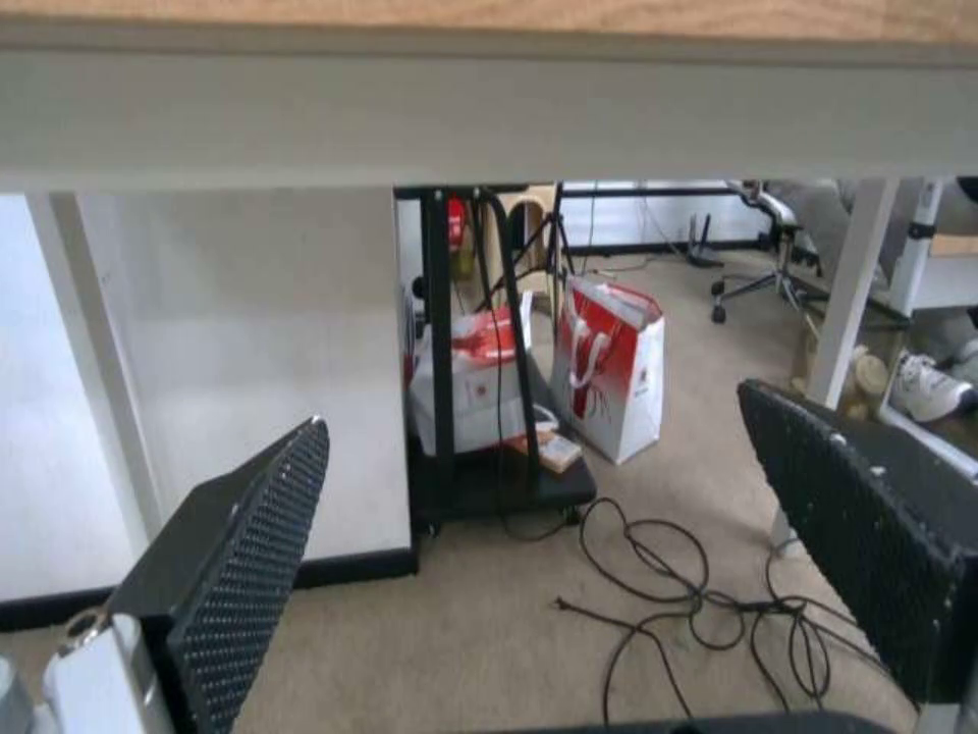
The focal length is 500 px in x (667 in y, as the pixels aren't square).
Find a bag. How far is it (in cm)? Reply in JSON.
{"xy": [609, 353], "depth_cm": 127.0}
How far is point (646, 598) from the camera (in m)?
0.963
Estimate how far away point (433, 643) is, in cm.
87.9
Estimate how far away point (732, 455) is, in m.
1.363
